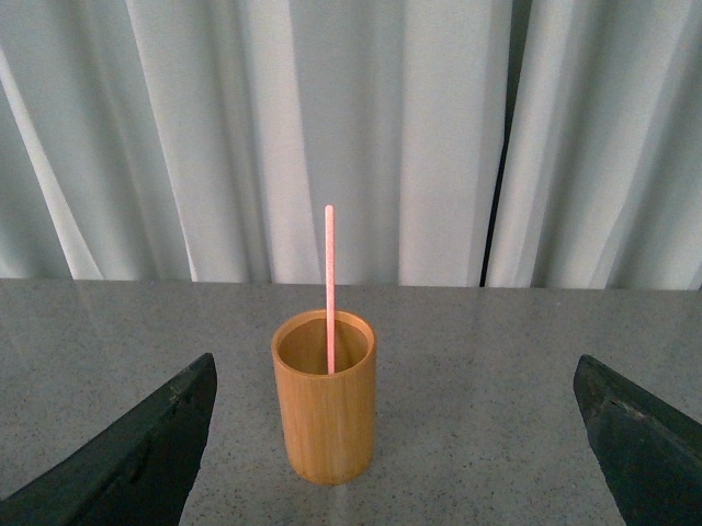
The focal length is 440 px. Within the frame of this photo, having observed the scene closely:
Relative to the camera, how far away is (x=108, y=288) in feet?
2.132

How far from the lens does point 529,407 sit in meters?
0.444

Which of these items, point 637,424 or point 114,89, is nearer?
point 637,424

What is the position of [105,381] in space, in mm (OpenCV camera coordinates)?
(-274, 127, 483)

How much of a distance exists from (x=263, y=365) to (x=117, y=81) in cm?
41.8

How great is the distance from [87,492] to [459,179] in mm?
549

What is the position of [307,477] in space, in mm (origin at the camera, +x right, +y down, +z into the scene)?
(-38, 179, 372)

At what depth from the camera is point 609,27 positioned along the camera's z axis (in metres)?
0.489

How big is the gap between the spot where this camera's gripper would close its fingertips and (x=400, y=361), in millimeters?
419

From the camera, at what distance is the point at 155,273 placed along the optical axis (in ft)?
2.379

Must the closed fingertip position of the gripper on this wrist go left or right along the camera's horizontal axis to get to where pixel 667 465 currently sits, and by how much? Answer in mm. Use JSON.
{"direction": "right", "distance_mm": 46}

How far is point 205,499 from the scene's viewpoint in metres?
0.361

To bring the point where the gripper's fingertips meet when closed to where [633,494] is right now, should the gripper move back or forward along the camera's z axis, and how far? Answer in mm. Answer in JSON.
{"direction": "back", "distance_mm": 19}

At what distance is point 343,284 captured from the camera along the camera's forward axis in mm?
667

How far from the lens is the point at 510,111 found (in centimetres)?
54.5

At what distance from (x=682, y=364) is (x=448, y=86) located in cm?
42.1

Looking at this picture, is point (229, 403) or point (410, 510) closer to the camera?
point (410, 510)

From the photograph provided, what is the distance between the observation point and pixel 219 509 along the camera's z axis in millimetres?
354

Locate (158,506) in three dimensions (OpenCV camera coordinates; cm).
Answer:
(-3.4, 4.2, 7.6)

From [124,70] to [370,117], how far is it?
322mm

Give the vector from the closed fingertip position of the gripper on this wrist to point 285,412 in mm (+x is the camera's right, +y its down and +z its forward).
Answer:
(-60, 90, 241)

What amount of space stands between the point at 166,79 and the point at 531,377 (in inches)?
21.20

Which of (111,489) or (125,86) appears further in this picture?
(125,86)

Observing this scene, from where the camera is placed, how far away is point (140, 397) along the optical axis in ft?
1.517

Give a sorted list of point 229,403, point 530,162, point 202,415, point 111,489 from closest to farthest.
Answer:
point 111,489, point 202,415, point 229,403, point 530,162

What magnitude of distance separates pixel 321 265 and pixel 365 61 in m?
0.279

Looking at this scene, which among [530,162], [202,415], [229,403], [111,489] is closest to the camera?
[111,489]
